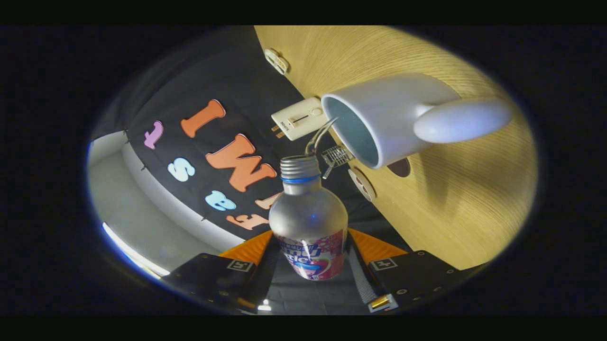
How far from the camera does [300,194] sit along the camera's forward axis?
108mm

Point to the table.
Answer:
(450, 203)

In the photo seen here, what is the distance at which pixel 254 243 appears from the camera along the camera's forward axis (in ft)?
0.366

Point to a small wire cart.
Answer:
[335,155]

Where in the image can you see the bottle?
[308,222]

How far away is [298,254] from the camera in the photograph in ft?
0.353

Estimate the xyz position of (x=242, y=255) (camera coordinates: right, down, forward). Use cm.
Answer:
(-4.7, 6.5, 9.2)

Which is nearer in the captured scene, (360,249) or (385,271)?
(385,271)

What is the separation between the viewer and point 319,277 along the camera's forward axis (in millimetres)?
121

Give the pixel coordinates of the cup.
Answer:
[379, 118]

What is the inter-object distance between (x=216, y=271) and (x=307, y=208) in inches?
3.04

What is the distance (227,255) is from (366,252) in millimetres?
100

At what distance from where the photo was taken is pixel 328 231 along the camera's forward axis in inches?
4.08

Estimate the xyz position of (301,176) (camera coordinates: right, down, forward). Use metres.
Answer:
(-0.004, 0.000, 0.104)

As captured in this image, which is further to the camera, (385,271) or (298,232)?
(298,232)

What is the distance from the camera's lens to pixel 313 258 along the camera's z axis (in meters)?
0.108

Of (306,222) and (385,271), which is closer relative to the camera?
(385,271)

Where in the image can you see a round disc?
(363,183)

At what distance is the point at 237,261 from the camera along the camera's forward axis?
3.00 inches

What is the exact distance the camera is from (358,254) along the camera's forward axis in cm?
9.4

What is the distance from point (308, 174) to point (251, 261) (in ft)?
0.251

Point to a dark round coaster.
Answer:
[400, 166]
